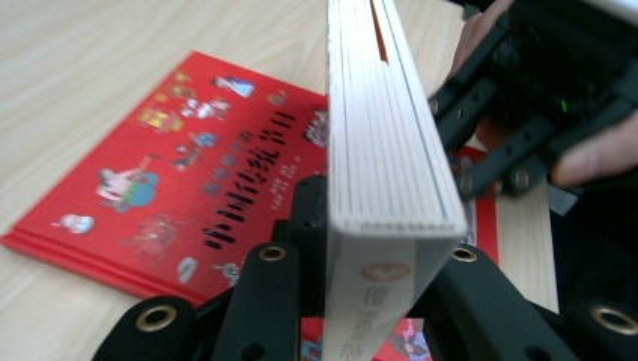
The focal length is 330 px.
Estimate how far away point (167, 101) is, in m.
0.219
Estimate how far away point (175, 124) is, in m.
0.209
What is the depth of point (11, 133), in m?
0.195
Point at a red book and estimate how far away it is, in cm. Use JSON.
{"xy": [188, 181], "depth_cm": 18.7}
